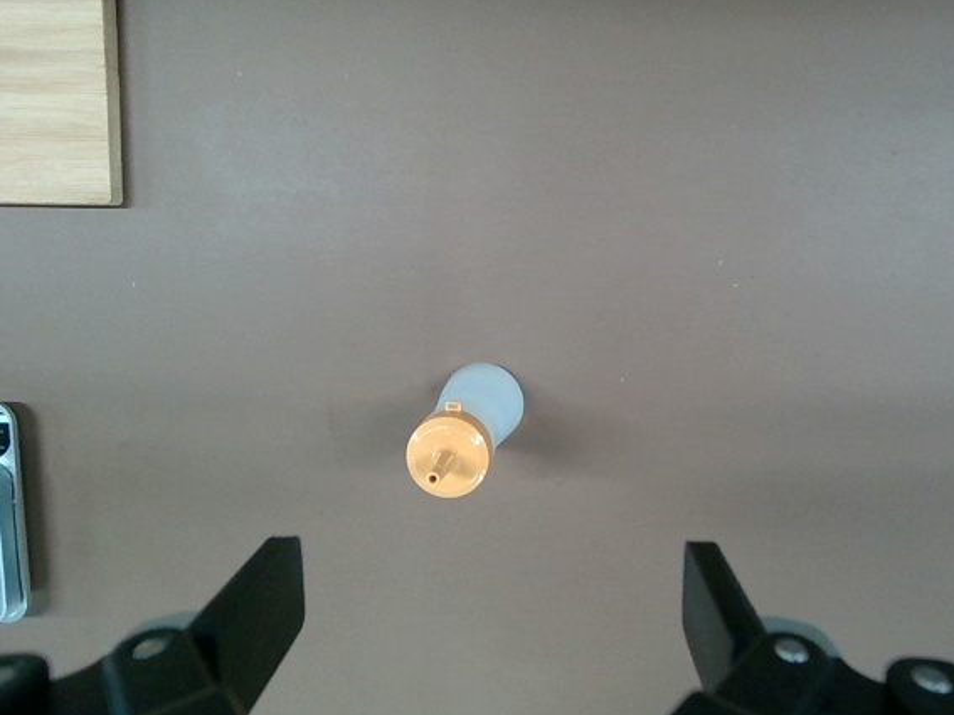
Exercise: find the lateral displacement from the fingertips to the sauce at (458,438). Left 3.9 centimeters.
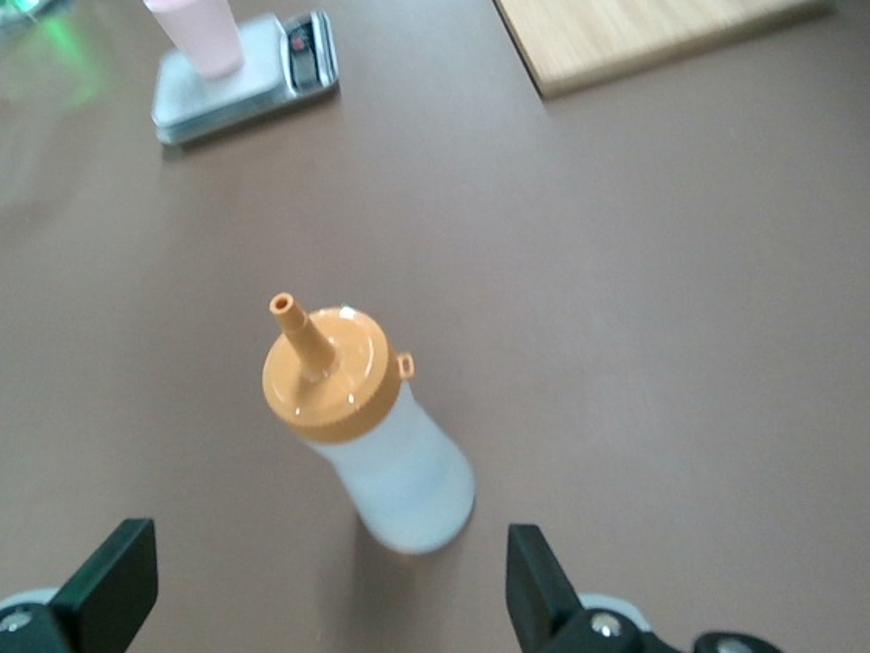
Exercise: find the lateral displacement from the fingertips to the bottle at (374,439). Right 1.0 centimeters.
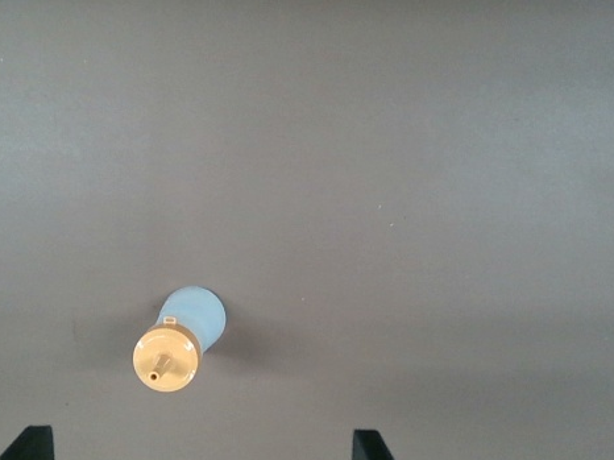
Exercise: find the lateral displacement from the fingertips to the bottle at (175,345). Left 3.9 centimeters.
